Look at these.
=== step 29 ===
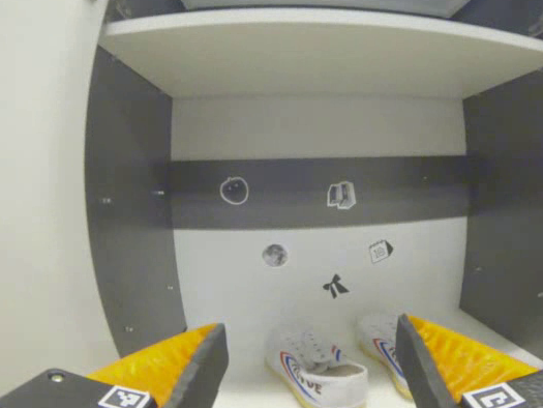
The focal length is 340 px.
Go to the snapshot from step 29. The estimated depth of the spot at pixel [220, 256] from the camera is 55 centimeters.
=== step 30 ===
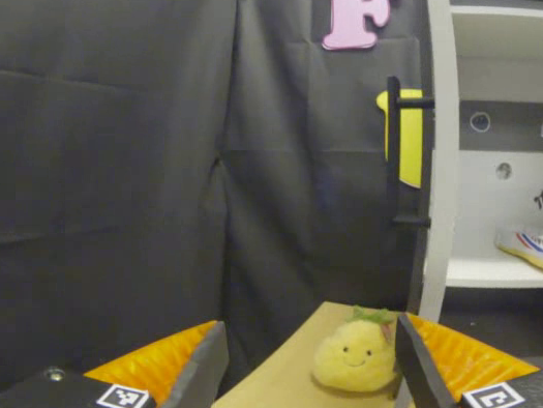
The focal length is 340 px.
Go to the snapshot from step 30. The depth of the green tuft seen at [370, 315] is 75 centimeters.
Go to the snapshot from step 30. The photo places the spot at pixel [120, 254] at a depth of 83 centimeters.
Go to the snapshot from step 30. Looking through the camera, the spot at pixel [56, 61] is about 61 centimeters away.
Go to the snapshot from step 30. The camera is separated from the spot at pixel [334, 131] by 97 centimeters.
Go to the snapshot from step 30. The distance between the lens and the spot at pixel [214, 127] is 109 centimeters.
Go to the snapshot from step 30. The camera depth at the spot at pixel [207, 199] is 110 centimeters.
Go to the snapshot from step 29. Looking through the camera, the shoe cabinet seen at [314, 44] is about 31 centimeters away.
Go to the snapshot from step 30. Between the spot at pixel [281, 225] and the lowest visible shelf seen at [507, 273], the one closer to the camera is the lowest visible shelf seen at [507, 273].
